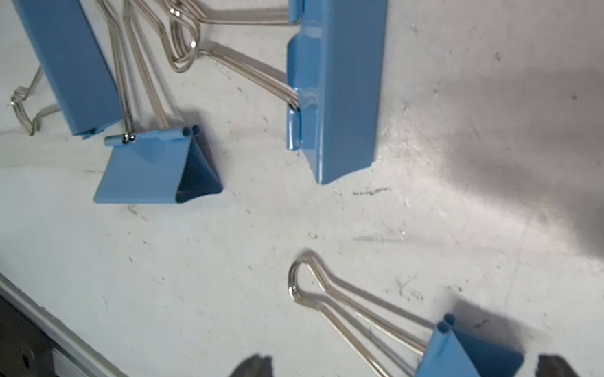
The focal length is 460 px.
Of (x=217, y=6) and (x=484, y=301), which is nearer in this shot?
(x=484, y=301)

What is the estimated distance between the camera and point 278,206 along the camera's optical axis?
169 mm

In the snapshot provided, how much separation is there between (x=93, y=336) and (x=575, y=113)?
0.277 meters

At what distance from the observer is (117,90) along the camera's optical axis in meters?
0.198

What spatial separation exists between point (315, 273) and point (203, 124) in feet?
0.209

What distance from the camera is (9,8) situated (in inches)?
9.01

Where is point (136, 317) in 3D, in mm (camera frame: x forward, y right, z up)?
(259, -76, -56)

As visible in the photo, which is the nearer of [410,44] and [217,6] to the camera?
[410,44]

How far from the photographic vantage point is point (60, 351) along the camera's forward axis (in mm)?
333

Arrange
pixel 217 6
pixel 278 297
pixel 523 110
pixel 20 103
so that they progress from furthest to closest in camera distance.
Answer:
pixel 20 103, pixel 278 297, pixel 217 6, pixel 523 110

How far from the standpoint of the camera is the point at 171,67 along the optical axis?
0.577 feet

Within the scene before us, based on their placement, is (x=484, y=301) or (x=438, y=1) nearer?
(x=438, y=1)

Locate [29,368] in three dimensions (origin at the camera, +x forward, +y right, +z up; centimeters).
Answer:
(33.8, -15.7, -9.7)

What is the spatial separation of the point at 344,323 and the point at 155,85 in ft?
0.351

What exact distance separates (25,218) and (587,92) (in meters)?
0.290

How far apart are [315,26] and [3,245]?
277mm

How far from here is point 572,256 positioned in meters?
0.109

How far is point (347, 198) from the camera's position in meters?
0.148

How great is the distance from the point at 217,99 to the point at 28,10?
0.259 ft

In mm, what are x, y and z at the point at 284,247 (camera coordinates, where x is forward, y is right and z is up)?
(174, -5, -19)

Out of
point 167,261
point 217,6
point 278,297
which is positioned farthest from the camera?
point 167,261

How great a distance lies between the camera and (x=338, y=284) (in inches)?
6.48

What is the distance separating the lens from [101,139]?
0.725ft
